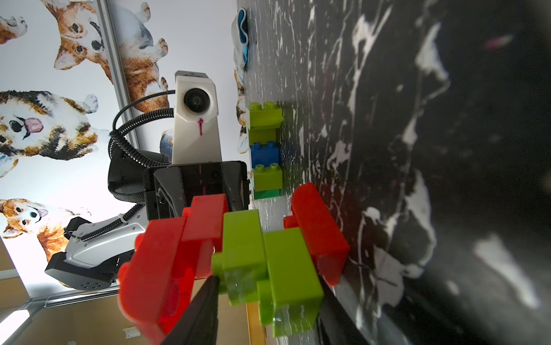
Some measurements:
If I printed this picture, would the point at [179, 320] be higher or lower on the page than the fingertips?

lower

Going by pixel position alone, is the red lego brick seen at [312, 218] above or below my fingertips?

above

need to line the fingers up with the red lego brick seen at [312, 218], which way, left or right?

right

